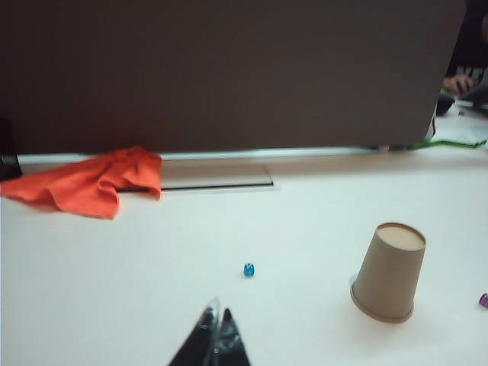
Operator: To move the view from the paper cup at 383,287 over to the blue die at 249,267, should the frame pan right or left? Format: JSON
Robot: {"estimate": "left"}
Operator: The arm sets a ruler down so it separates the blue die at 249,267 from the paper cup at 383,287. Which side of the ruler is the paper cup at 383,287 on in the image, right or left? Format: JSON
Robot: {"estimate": "right"}
